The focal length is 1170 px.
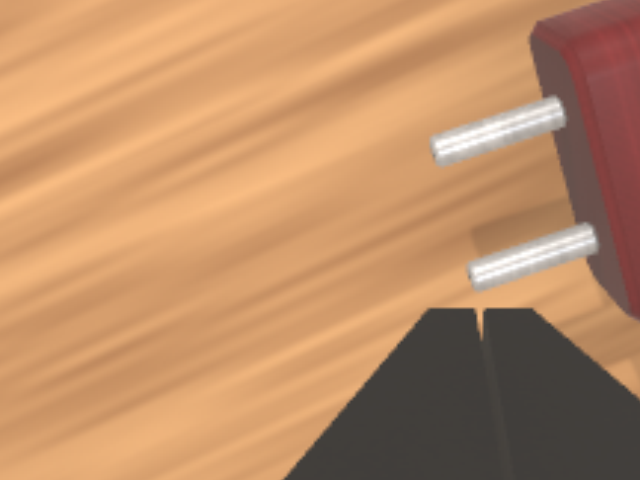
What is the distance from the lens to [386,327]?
0.175m

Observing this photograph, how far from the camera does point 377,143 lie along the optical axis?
16.5 centimetres

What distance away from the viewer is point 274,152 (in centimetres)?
16.4

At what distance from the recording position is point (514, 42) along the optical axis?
0.162 m
